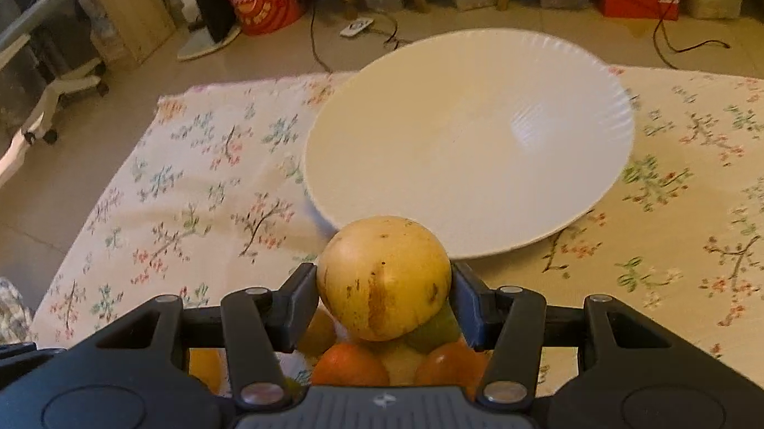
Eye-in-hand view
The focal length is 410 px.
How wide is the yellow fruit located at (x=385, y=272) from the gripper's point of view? approximately 4.0 centimetres
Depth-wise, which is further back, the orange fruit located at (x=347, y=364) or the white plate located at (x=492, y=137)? the white plate
